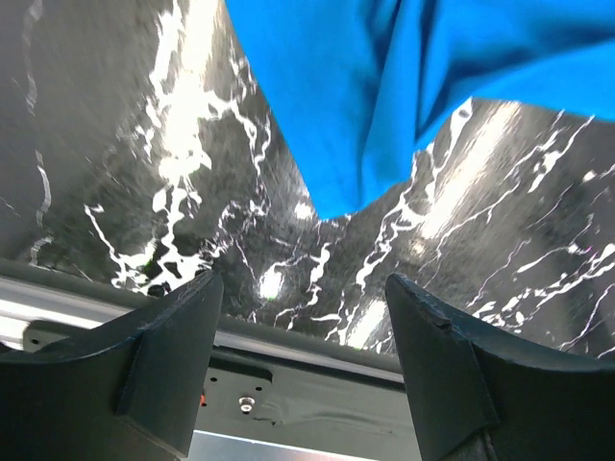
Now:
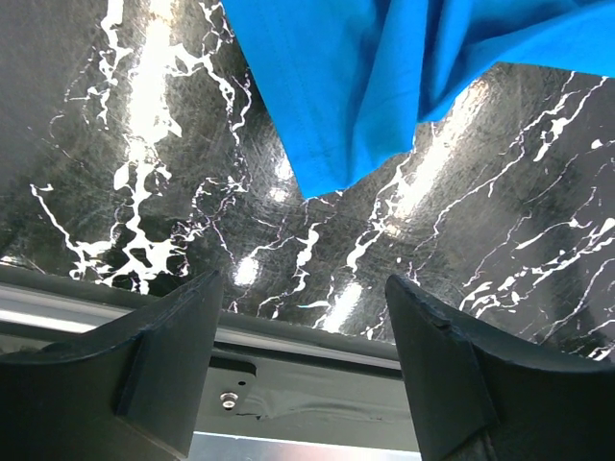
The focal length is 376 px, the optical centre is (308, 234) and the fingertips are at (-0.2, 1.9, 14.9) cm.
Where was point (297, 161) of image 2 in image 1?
[314, 187]
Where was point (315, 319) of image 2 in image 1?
[327, 331]
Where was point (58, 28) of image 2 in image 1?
[116, 81]
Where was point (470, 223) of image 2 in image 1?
[471, 246]
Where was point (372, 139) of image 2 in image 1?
[377, 168]
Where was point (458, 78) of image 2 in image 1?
[439, 110]
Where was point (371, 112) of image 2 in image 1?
[375, 145]
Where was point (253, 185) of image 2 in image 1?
[271, 209]
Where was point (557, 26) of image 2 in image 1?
[529, 68]
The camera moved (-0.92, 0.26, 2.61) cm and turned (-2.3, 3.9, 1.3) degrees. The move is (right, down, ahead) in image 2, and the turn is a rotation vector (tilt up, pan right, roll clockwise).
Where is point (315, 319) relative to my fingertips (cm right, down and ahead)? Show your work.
Match in image 1: (327, 331)
Lens distortion: small
Corrected for the turn = (327, 331) rotated by (2.3, -3.9, -1.3) degrees = (303, 315)
Parallax in x = 303 − 315 = -12 px
Pixels from centre = 303 − 308 = -5 px
Depth = (focal length × move right − pixels from centre × move ahead) ÷ parallax = (376 × (-0.92) − (-5) × 2.61) ÷ (-12) = (-345.92 − (-13.05)) ÷ (-12) = -332.87 ÷ (-12) = 27.7 cm
Right of the camera = (x − centre x) × depth ÷ focal length = (315 − 308) × 27.7 ÷ 376 = 0.5 cm
Down from the camera = (y − centre y) × depth ÷ focal length = (319 − 234) × 27.7 ÷ 376 = 6.3 cm
Offset = (right, down, depth) − fingertips = (0.5, 6.3, 27.7) − (-0.2, 1.9, 14.9) = (0.7, 4.4, 12.8) cm
Between the fingers? no
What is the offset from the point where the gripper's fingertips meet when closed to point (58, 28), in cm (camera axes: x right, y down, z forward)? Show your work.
Match in image 1: (116, 81)
Lens distortion: small
Corrected for the turn = (116, 81) rotated by (2.3, -3.9, -1.3) degrees = (75, 62)
Parallax in y = 62 − 28 = 34 px
Pixels from centre = 62 − 234 = -172 px
Depth = (focal length × move down − pixels from centre × move ahead) ÷ parallax = (376 × 0.26 − (-172) × 2.61) ÷ 34 = (97.76 − (-448.92)) ÷ 34 = 546.68 ÷ 34 = 16.1 cm
Right of the camera ≈ -10.9 cm
Down from the camera ≈ -8.9 cm
Offset = (right, down, depth) − fingertips = (-10.9, -8.9, 16.1) − (-0.2, 1.9, 14.9) = (-10.7, -10.8, 1.2) cm
Between the fingers? no
